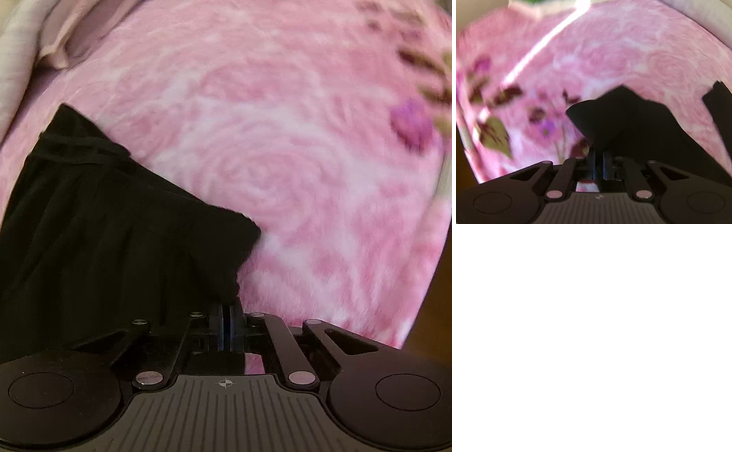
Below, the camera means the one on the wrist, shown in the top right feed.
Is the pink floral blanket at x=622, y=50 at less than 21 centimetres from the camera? No.
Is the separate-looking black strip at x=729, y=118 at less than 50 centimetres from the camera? Yes.
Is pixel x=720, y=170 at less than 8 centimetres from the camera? No.
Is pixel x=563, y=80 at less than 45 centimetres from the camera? Yes.
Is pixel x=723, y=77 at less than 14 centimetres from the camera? No.
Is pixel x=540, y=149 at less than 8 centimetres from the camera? No.
